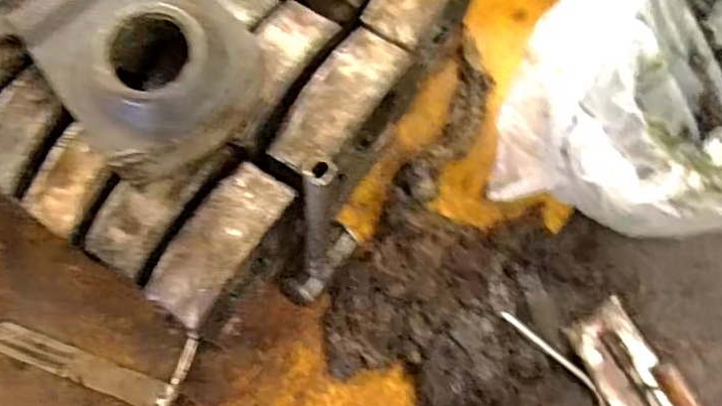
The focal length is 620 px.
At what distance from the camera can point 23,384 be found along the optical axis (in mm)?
653

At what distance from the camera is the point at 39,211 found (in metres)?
0.551

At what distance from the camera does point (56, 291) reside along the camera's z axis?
685mm

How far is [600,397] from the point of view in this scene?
2.382ft

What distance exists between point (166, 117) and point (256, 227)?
4.92 inches

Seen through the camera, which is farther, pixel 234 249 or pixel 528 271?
pixel 528 271

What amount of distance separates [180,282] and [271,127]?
0.174 meters

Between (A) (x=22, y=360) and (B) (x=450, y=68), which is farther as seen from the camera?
(B) (x=450, y=68)

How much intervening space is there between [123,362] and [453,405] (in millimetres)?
372

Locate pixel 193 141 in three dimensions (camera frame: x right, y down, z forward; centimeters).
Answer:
(-14.5, -5.3, 52.4)

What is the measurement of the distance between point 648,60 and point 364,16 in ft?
0.901

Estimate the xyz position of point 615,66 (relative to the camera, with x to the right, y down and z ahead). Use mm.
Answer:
(232, -125, 650)

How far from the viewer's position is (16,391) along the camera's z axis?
65.0 cm

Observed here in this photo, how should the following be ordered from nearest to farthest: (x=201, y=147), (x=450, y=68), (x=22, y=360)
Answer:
1. (x=201, y=147)
2. (x=22, y=360)
3. (x=450, y=68)

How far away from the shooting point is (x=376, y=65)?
0.617 m

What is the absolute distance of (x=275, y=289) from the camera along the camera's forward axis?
719 millimetres

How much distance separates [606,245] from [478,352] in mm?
206

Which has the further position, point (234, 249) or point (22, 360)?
point (22, 360)

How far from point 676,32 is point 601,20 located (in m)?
0.093

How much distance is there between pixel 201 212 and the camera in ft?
1.827

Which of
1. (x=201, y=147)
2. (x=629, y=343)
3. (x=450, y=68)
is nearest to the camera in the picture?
(x=201, y=147)

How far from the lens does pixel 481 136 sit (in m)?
0.794

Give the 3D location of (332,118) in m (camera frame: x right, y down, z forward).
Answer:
(-0.029, -0.078, 0.594)
